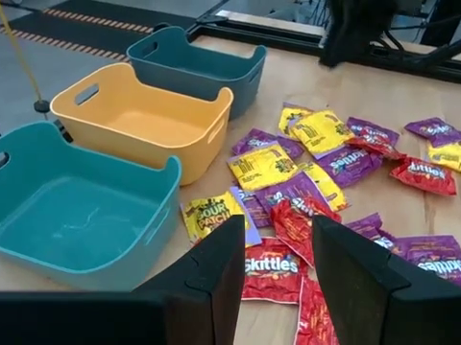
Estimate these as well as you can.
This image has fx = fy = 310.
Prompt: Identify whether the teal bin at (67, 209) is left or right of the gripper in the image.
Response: Left

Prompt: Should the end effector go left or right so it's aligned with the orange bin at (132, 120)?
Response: Left

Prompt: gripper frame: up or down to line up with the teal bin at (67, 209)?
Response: Down

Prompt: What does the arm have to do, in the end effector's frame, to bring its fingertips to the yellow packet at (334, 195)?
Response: 3.5 inches to the right; 4.0 inches down; 10.3 inches forward

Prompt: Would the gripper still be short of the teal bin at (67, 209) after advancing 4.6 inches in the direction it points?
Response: Yep

